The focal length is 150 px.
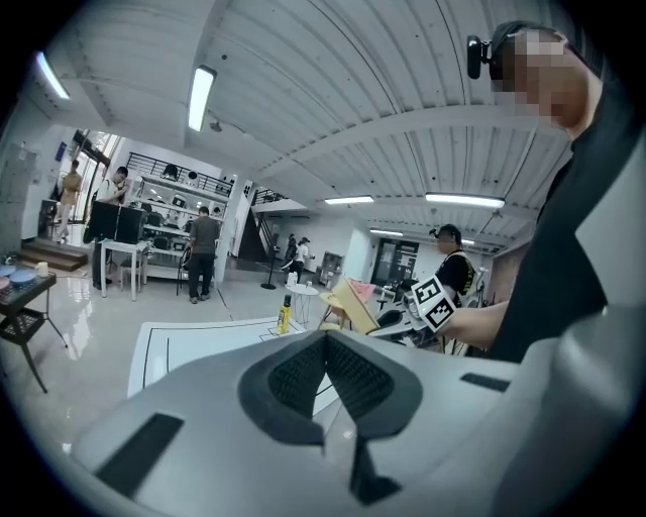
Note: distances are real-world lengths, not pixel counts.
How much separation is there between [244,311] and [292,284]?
40.77 inches

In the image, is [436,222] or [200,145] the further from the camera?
[436,222]

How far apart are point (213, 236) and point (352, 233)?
3.877 meters

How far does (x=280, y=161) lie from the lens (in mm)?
2782

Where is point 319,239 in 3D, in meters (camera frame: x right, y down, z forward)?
(-0.099, -0.599, 5.315)

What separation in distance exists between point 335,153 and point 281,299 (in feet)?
10.113

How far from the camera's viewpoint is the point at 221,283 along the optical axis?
10.337ft

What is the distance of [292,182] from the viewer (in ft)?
12.201

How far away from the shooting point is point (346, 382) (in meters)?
0.084

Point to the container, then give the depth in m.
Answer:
(350, 304), 0.347 m

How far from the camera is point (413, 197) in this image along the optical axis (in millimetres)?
2863

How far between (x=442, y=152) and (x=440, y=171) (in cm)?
41.2

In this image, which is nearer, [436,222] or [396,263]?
[436,222]

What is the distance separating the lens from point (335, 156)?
90.37 inches

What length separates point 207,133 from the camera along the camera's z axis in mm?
1987

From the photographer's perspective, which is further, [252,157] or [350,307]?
[252,157]

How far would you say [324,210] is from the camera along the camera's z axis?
4960 mm

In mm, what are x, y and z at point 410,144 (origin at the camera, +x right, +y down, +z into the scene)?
(1143, -1457, 1554)
